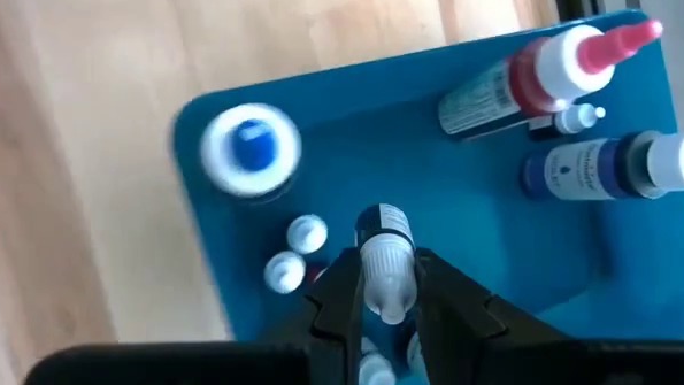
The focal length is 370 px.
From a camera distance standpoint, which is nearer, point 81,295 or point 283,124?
point 283,124

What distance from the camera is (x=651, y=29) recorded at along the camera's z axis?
127 millimetres

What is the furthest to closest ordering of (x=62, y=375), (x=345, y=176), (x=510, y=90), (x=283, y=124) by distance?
1. (x=345, y=176)
2. (x=510, y=90)
3. (x=283, y=124)
4. (x=62, y=375)

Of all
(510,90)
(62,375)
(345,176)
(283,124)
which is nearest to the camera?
(62,375)

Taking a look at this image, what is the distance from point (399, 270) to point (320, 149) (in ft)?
0.428

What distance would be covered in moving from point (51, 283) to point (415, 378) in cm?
20.4

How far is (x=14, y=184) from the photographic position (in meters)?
0.181

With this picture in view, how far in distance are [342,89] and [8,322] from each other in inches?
7.57

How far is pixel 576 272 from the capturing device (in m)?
0.264

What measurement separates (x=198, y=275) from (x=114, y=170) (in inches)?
2.68

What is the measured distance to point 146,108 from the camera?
197mm

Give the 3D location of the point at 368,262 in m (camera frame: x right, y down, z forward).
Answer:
(0.007, 0.020, 0.104)

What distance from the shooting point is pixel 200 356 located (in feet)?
0.114

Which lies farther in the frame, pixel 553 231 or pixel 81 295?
pixel 553 231

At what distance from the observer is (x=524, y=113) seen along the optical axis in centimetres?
17.6

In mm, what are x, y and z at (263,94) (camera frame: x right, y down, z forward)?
(-31, -38, 148)

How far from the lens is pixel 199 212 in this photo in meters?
0.147

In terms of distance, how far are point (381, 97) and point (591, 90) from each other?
102mm

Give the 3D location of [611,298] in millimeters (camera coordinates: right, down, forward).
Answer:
(194, 76, 260)

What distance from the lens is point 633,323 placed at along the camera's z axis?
240 millimetres

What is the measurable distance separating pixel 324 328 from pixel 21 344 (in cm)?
19.8

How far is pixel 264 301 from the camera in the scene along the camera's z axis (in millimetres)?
207
